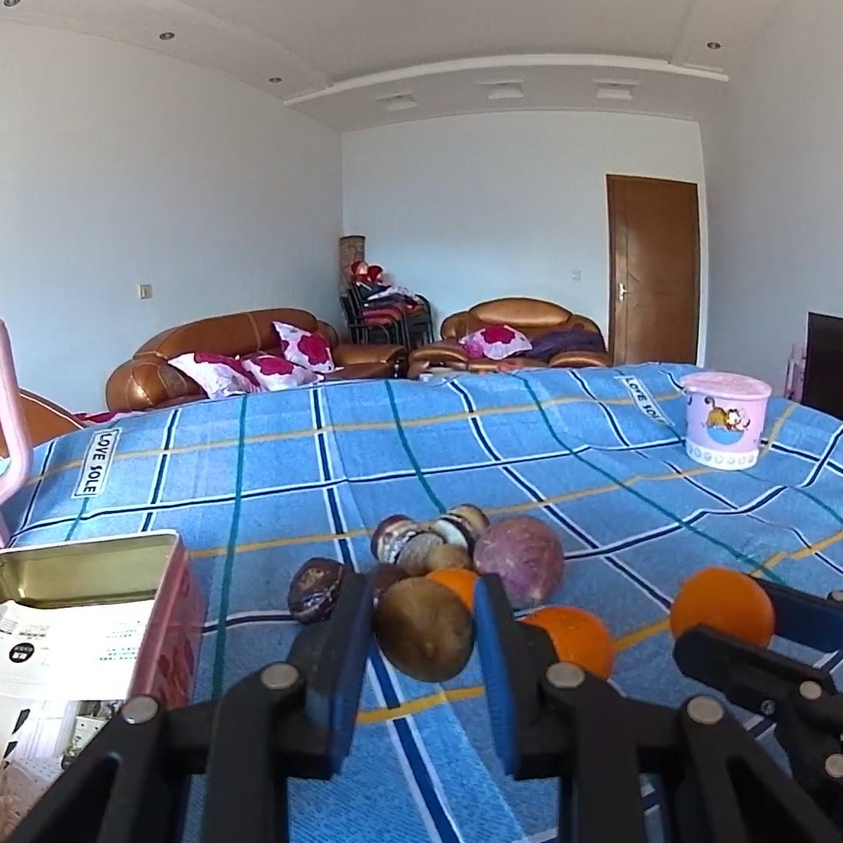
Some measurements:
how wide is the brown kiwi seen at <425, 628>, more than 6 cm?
nope
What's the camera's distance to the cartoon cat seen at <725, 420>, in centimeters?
It's about 38.9 cm away.
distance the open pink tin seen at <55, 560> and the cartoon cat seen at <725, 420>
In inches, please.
Somewhere around 22.1 in.
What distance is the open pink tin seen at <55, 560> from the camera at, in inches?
Roughly 8.6 in.
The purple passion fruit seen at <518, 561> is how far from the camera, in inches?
Its depth is about 8.7 in.
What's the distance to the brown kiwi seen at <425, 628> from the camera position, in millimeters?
111 mm from the camera.
